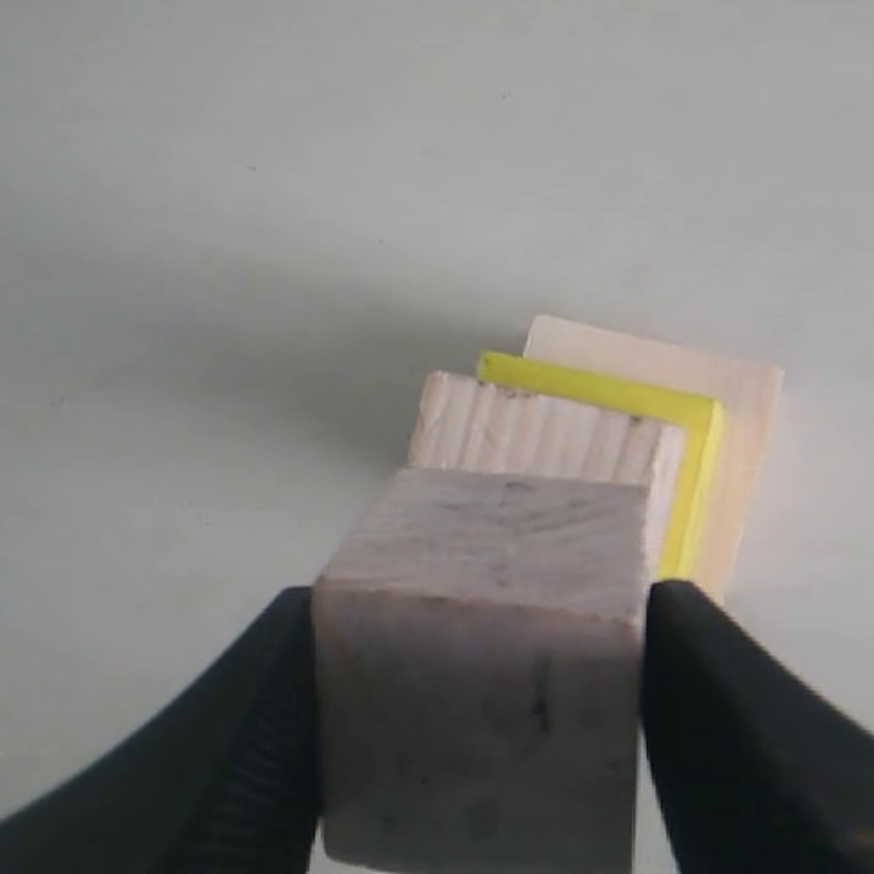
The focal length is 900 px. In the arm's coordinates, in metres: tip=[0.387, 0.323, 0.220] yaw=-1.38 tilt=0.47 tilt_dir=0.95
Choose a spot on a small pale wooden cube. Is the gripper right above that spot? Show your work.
Small pale wooden cube: pixel (481, 601)
Spot straight below the gripper: (488, 654)
Offset right in the image ≈ 0.006 m
Offset up in the image ≈ 0.013 m
Image right, in the arm's axes = (cos(yaw), sin(yaw)) = (cos(-1.38), sin(-1.38)) = (0.190, -0.982)
Image up, in the arm's axes = (-sin(yaw), cos(yaw)) = (0.982, 0.190)
Move = offset right × image right + offset up × image up = 0.006 × (0.190, -0.982) + 0.013 × (0.982, 0.190) = (0.014, -0.003) m
Target = tip + move = (0.387, 0.323) + (0.014, -0.003) = (0.401, 0.320) m
Distance to move = √(0.014² + (-0.003)²) = 0.014 m
Lined up (within 0.02 m)? 0.014 < 0.02, so yes
